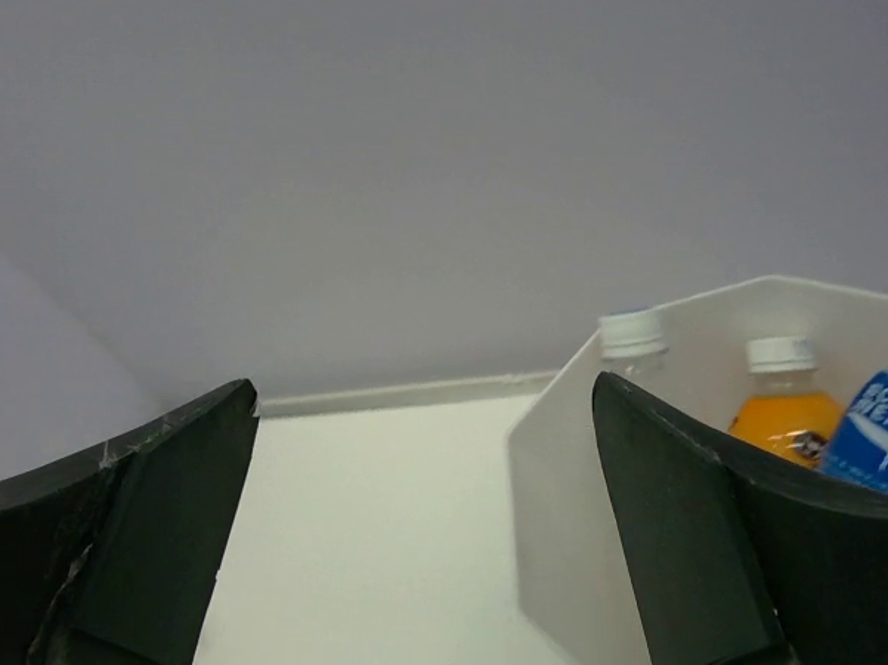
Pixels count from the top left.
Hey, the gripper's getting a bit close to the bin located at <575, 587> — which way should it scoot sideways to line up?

right

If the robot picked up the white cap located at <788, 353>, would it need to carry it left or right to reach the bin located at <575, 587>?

left

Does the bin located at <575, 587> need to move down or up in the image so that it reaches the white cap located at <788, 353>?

up

